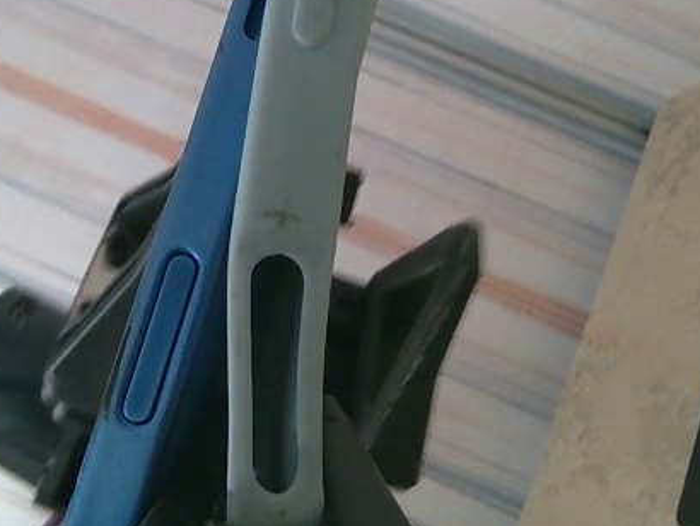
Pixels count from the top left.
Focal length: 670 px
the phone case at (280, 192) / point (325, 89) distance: 0.012 m.
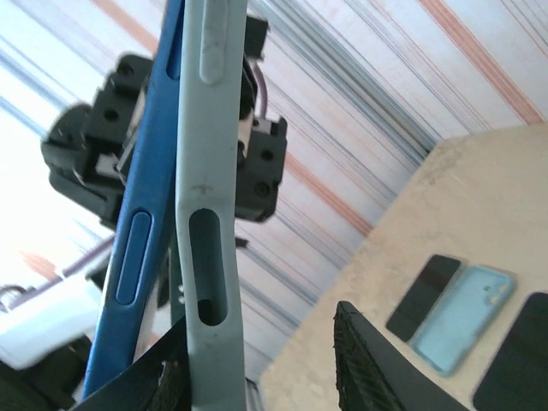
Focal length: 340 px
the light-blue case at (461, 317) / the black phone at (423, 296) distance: 0.074 m.
